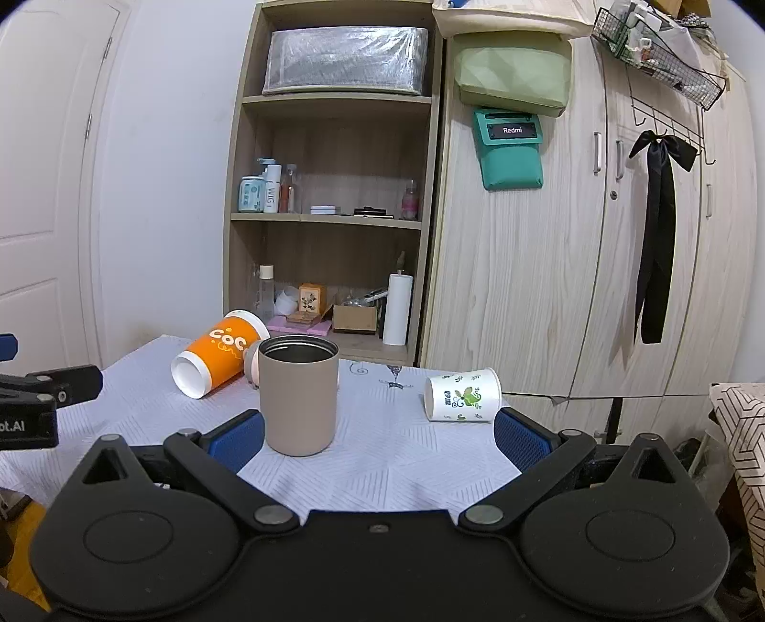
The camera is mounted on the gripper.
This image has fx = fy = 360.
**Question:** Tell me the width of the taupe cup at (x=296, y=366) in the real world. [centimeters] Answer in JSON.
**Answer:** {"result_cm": 7.4}

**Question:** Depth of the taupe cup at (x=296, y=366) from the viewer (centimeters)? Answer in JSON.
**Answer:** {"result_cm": 30.5}

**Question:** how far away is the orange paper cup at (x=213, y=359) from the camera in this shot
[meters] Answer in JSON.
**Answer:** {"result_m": 0.422}

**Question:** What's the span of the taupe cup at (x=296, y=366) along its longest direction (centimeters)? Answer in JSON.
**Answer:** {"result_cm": 12.5}

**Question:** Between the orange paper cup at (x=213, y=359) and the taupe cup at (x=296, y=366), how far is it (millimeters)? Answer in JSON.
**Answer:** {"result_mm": 180}

